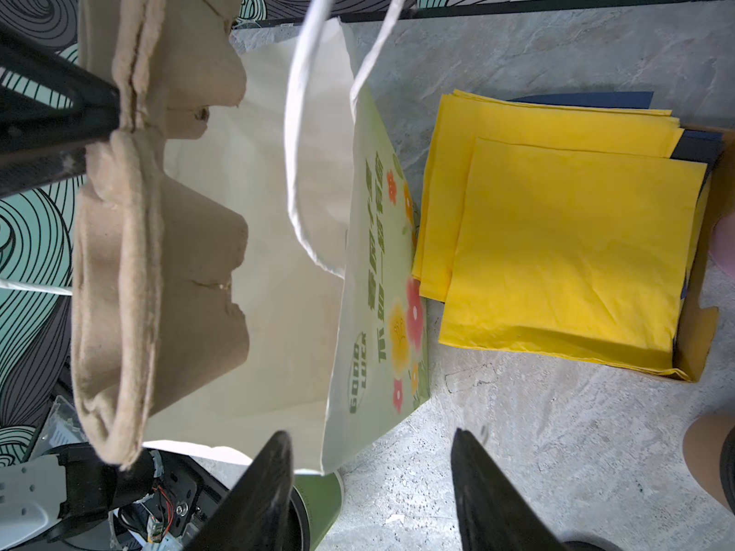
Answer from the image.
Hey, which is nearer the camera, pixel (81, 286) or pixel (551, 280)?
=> pixel (81, 286)
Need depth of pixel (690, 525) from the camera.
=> Around 25.7 cm.
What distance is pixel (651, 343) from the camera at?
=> Looks like 26.9 cm.
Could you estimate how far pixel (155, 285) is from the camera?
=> Approximately 9.1 cm.
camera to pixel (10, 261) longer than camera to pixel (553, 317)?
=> Yes
